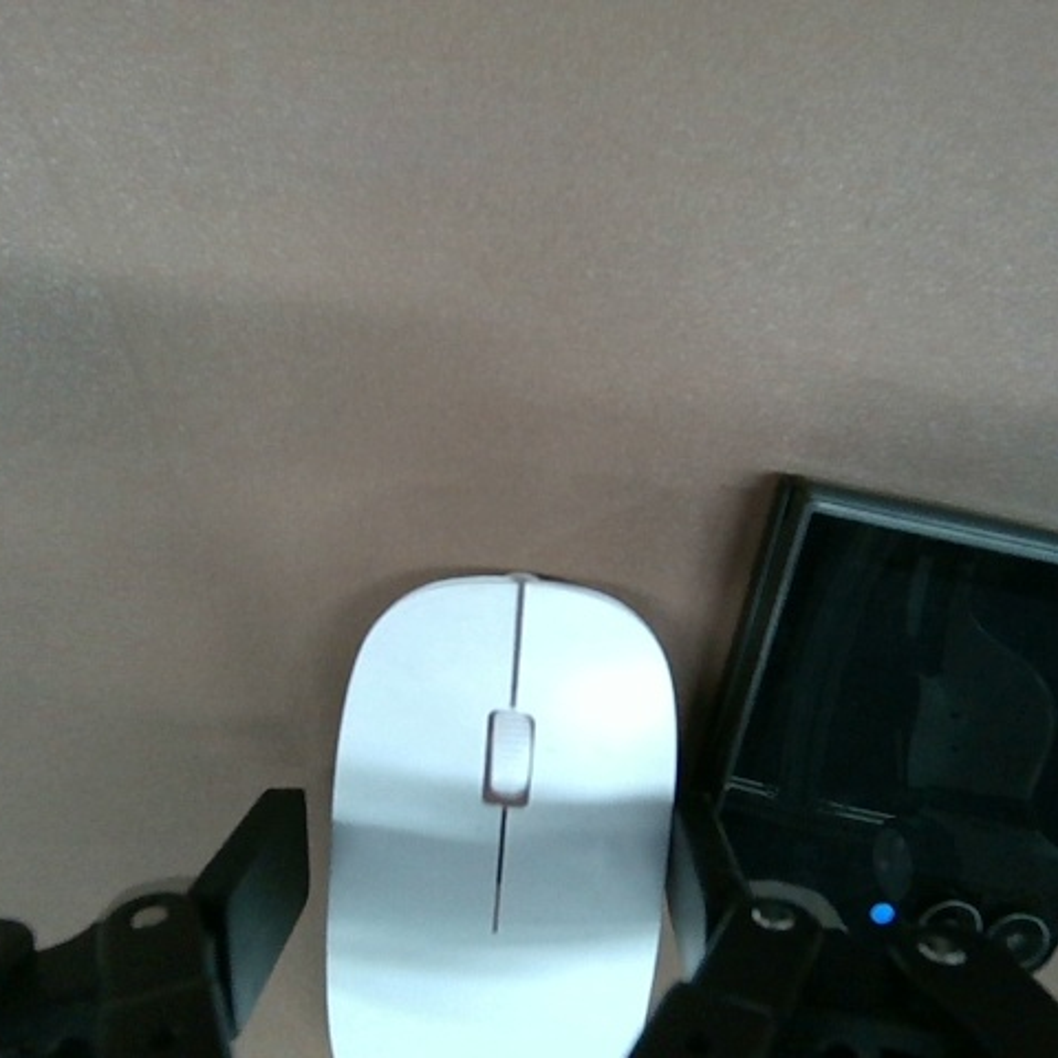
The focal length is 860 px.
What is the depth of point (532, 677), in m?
0.132
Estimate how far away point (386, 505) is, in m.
0.146
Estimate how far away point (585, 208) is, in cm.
13.6
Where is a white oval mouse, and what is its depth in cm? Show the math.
Position in the image: (510, 728)
Edge pixels: (333, 812), (669, 827)
Span in the image = √((669 − 333)² + (827 − 812)²) = 336 px
Physical span ≈ 5.4 cm
Distance from the camera = focal length × physical span ÷ span in the image = 860 × 5.4 ÷ 336 = 13.8 cm
